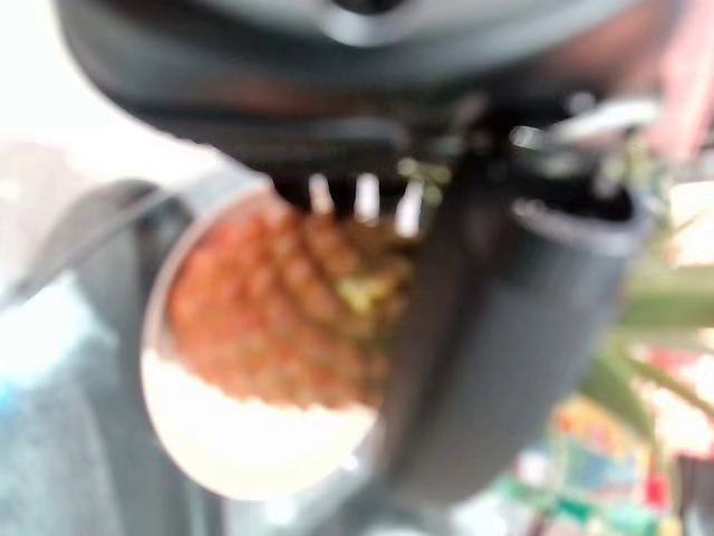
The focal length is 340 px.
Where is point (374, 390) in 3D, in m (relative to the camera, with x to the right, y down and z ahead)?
(0.000, 0.030, 0.093)

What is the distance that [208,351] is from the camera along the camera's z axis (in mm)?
141

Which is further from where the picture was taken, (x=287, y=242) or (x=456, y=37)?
(x=287, y=242)

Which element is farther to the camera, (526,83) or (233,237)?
(233,237)

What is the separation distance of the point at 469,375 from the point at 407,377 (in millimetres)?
15

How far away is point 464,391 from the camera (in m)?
0.060

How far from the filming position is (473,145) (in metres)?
0.058

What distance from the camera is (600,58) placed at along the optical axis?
0.142 feet

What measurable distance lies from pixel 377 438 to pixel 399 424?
13 millimetres

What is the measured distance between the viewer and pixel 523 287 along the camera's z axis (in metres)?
0.048

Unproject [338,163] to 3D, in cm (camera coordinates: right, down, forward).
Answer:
(-0.8, -2.5, 7.3)

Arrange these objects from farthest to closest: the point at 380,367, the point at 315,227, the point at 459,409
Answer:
1. the point at 315,227
2. the point at 380,367
3. the point at 459,409

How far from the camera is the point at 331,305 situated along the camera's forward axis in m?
0.093

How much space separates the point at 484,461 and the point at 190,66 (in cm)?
8.3

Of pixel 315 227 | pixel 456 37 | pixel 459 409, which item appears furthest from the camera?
pixel 315 227

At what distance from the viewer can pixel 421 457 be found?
0.243 feet

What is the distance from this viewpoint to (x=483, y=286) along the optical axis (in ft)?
0.165

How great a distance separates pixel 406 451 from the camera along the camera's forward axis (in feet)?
0.246

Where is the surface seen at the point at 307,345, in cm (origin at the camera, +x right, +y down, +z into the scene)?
(-1.9, 1.9, 9.8)

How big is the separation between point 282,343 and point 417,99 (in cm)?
7.5

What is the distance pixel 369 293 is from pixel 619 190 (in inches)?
2.41

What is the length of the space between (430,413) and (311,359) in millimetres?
46
